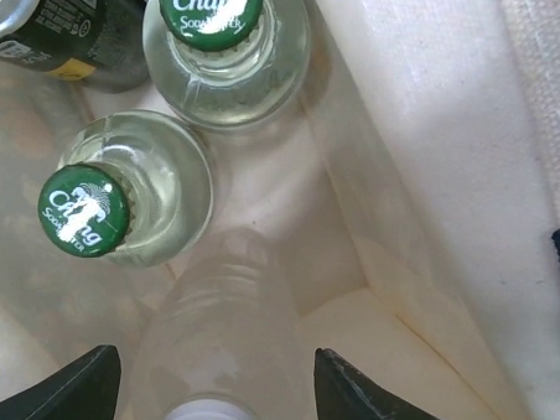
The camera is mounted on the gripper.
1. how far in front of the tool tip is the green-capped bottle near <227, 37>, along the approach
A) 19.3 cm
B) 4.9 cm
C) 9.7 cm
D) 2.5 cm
B
